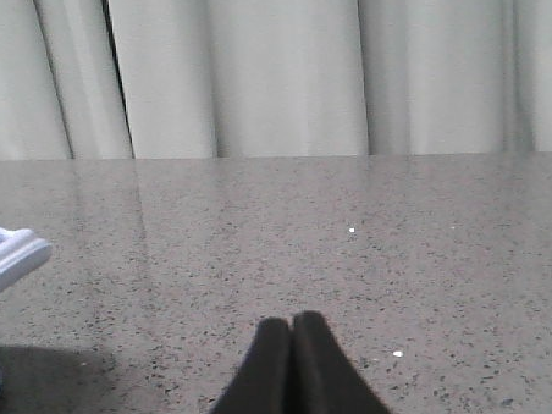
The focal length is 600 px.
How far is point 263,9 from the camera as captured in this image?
61.7 cm

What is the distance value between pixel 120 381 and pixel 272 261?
14.0 cm

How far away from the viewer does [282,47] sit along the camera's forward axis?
62.2 centimetres

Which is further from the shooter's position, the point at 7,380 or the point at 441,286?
the point at 441,286

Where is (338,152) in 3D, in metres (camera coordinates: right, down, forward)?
(0.067, -0.059, 0.636)

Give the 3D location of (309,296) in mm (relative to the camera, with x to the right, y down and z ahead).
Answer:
(20, 53, 355)

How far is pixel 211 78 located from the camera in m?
0.65

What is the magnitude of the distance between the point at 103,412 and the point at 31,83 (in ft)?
1.65

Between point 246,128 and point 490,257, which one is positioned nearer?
point 490,257

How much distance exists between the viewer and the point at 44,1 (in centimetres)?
65.3

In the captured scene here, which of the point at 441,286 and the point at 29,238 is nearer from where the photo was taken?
the point at 29,238

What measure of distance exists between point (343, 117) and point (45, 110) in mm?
337

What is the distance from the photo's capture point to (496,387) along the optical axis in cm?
26.5

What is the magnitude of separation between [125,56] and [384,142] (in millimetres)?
290

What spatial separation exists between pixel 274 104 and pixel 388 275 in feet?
1.06

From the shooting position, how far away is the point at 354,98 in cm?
61.6

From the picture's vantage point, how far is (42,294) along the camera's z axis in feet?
1.25

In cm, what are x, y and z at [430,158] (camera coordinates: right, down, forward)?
(15.7, -5.0, 60.4)

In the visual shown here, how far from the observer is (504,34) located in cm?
59.0

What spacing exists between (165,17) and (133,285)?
33.8 cm

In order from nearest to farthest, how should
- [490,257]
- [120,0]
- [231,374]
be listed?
[231,374] → [490,257] → [120,0]

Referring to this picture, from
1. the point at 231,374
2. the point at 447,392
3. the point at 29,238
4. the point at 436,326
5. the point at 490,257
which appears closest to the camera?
the point at 29,238

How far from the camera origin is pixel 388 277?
0.37 metres
